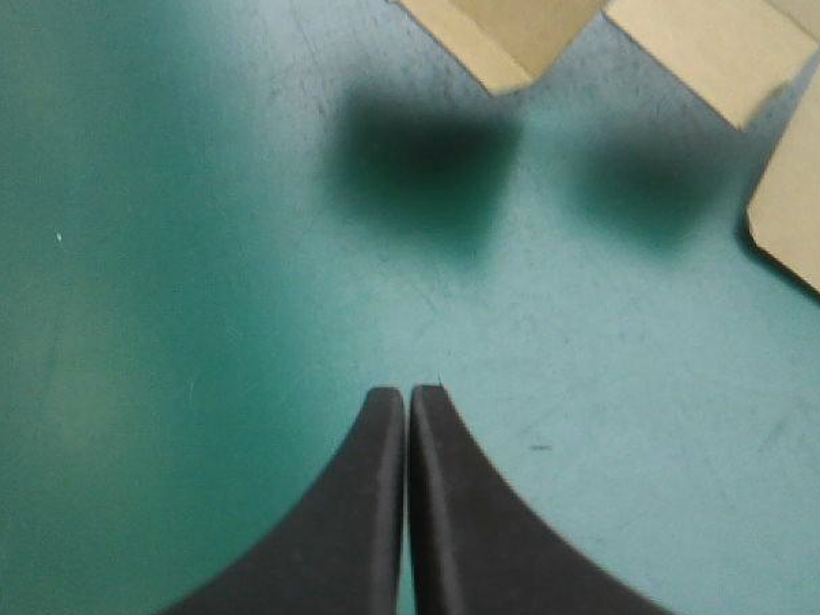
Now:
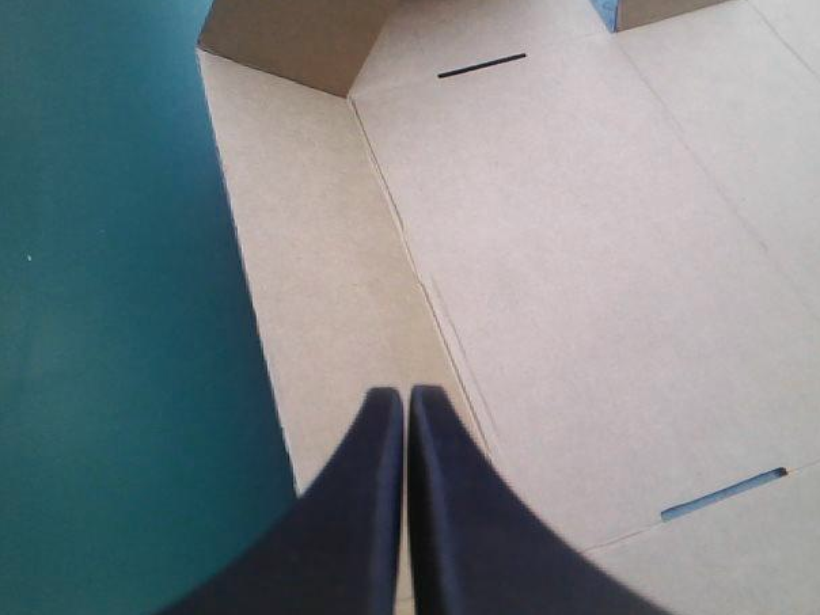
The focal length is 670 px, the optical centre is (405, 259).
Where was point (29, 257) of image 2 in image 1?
[58, 235]
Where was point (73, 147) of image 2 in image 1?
[100, 132]
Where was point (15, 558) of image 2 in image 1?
[52, 529]
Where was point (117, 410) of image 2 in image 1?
[149, 383]
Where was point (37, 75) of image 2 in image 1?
[62, 65]
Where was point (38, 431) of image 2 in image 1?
[73, 405]
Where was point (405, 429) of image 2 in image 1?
on the gripper
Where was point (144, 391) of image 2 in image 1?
[176, 364]
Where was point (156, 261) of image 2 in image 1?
[184, 239]
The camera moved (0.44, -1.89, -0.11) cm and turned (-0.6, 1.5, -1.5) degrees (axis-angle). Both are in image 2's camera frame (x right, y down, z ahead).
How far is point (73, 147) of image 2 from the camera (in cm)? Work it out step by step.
In image 1: (100, 132)
Lens distortion: small
With the camera's turn undone = (100, 132) rotated by (0.6, -1.5, 1.5) degrees = (81, 115)
Shift in y = 115 − 147 = -32 px
Pixels from centre = 115 − 259 = -144 px
Depth = (focal length × move down − pixels from centre × move ahead) ÷ shift = (670 × (-1.89) − (-144) × (-0.11)) ÷ (-32) = (-1266.3 − 15.84) ÷ (-32) = -1282.14 ÷ (-32) = 40.1 cm
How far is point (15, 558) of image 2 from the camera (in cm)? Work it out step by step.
In image 1: (52, 529)
Lens distortion: small
With the camera's turn undone = (52, 529) rotated by (0.6, -1.5, 1.5) degrees = (24, 515)
Shift in y = 515 − 558 = -43 px
Pixels from centre = 515 − 259 = 256 px
Depth = (focal length × move down − pixels from centre × move ahead) ÷ shift = (670 × (-1.89) − 256 × (-0.11)) ÷ (-43) = (-1266.3 − (-28.16)) ÷ (-43) = -1238.14 ÷ (-43) = 28.8 cm
